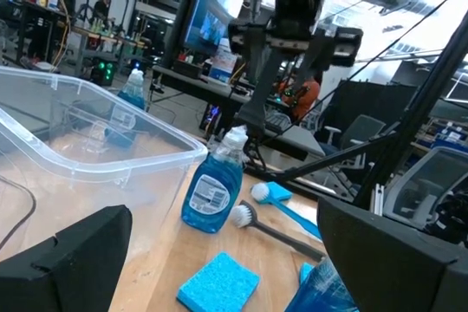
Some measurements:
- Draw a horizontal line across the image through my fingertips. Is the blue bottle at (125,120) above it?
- yes
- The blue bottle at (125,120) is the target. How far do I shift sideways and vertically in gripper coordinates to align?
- 10.5 cm left, 2.5 cm down
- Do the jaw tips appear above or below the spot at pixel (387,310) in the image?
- above
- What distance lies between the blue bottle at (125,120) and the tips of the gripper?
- 29.4 cm
